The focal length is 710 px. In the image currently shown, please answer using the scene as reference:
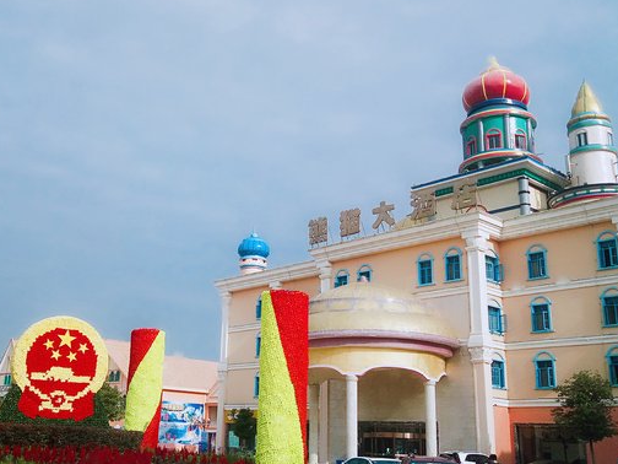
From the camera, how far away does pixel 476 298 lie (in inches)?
1178

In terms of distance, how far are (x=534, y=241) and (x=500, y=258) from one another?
1592 millimetres

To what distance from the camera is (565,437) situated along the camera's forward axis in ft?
88.7

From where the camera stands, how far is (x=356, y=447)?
25.7 metres

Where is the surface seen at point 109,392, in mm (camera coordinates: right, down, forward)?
(-8992, 7232, 31603)

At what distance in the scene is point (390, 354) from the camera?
27.1 m

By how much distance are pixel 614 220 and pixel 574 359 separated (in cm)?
556

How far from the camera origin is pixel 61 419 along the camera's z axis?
18.3 m

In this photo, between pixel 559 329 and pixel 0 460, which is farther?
pixel 559 329

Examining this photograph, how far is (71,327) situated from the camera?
60.6ft

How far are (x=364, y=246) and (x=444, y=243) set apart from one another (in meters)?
4.09

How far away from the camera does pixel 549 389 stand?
2901 cm

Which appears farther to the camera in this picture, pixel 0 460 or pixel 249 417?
pixel 249 417

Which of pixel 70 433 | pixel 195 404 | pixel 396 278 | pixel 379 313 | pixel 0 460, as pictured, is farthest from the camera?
pixel 195 404

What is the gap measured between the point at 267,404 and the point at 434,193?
25181 millimetres

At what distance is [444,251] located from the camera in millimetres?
31837

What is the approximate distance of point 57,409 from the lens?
1824 cm

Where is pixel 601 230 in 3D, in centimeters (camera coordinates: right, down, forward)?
(1139, -7, 2915)

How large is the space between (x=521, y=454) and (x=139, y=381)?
53.2 feet

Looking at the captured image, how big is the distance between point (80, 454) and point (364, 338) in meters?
14.9

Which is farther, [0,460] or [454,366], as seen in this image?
[454,366]

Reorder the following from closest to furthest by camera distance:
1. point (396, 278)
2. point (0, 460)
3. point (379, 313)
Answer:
point (0, 460)
point (379, 313)
point (396, 278)

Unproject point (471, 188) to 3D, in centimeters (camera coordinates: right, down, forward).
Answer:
(715, -193, 3241)
